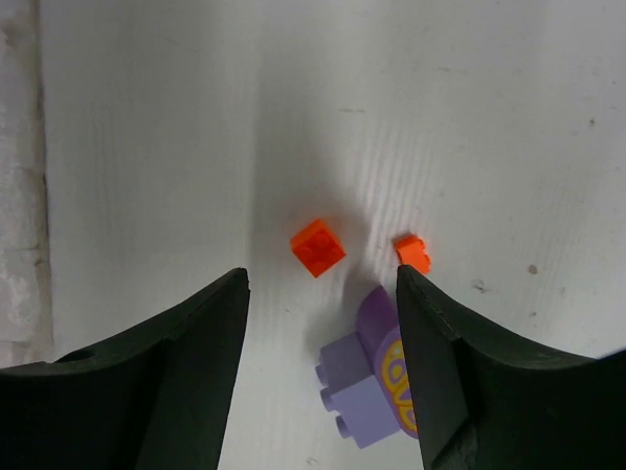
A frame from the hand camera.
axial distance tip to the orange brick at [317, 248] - 0.6 in
